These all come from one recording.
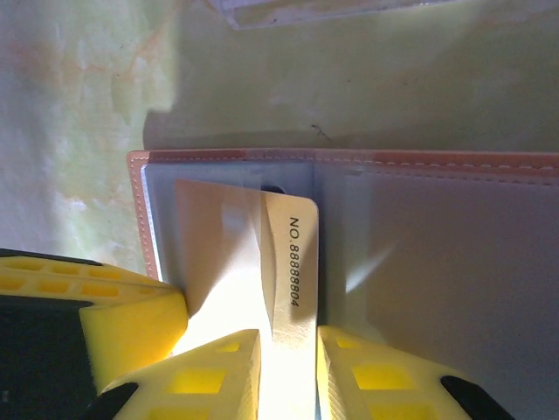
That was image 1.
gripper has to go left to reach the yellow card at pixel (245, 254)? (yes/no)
Yes.
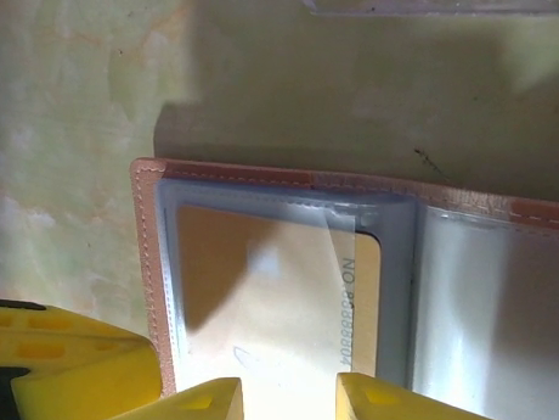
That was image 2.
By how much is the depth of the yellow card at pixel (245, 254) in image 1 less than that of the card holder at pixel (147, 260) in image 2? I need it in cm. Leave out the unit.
5
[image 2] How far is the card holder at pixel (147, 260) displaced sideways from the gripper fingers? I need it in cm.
left 4
